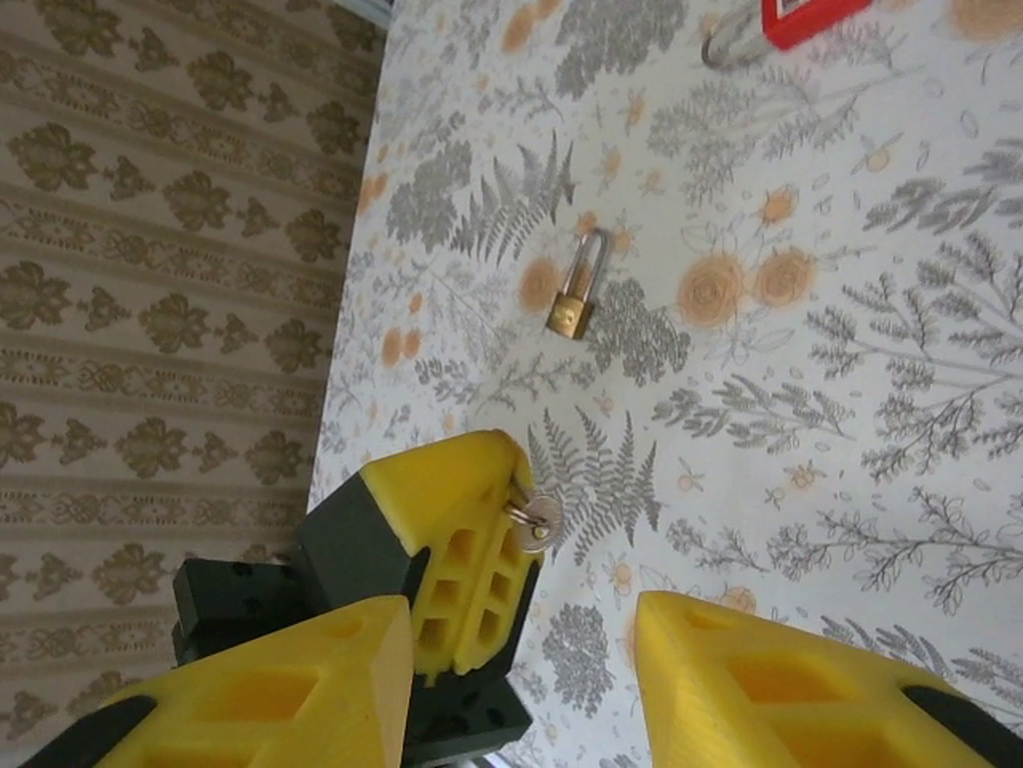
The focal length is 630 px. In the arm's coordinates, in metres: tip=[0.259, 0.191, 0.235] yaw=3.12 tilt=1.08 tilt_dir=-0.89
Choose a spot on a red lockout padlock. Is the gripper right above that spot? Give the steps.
Red lockout padlock: pixel (744, 48)
Where the gripper would land: (986, 586)
Gap right in the image ≈ -0.054 m
Gap up in the image ≈ 0.285 m
Image right, in the arm's axes = (cos(yaw), sin(yaw)) = (cos(3.12), sin(3.12)) = (-1.000, 0.022)
Image up, in the arm's axes = (-sin(yaw), cos(yaw)) = (-0.022, -1.000)
Move = gap right × image right + gap up × image up = -0.054 × (-1.000, 0.022) + 0.285 × (-0.022, -1.000) = (0.048, -0.286) m
Goal = tip + move = (0.259, 0.191) + (0.048, -0.286) = (0.307, -0.095) m
Distance to move = √(0.048² + (-0.286)²) = 0.290 m
Lined up (within 0.02 m)? 0.290 ≥ 0.02, so no
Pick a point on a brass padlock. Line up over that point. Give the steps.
Brass padlock: pixel (569, 312)
Where the gripper would land: (986, 586)
Gap right in the image ≈ -0.191 m
Gap up in the image ≈ 0.170 m
Image right, in the arm's axes = (cos(yaw), sin(yaw)) = (cos(3.12), sin(3.12)) = (-1.000, 0.022)
Image up, in the arm's axes = (-sin(yaw), cos(yaw)) = (-0.022, -1.000)
Move = gap right × image right + gap up × image up = -0.191 × (-1.000, 0.022) + 0.170 × (-0.022, -1.000) = (0.187, -0.174) m
Goal = tip + move = (0.259, 0.191) + (0.187, -0.174) = (0.446, 0.017) m
Distance to move = √(0.187² + (-0.174)²) = 0.255 m
Lined up before the move (within 0.02 m)? 0.255 ≥ 0.02, so no
